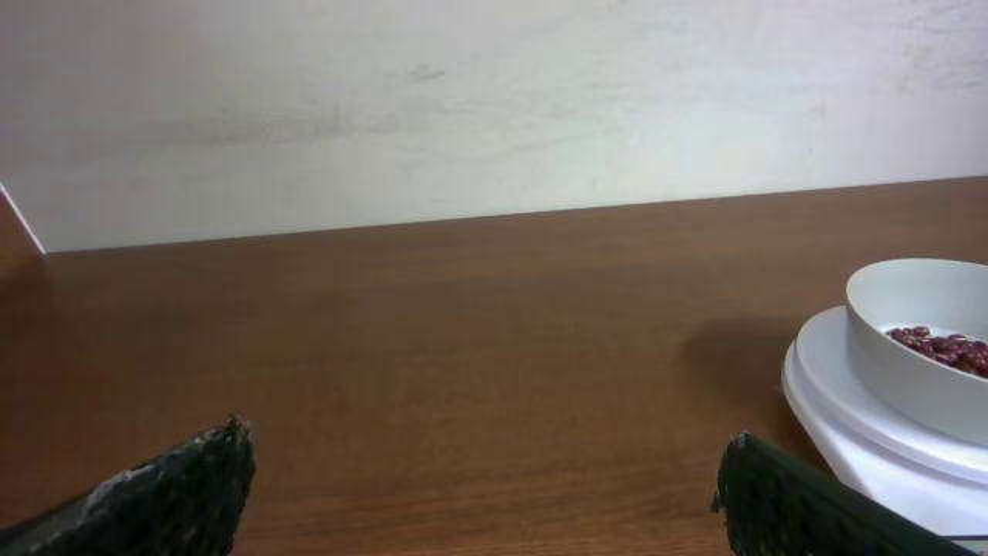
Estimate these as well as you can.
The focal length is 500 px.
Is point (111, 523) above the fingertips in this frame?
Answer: no
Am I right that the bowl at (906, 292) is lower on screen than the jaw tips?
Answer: no
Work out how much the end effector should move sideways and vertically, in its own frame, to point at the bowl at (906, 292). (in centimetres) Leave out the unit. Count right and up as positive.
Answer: 25.4, -7.0
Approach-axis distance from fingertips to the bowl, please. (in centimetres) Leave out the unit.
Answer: 20.1
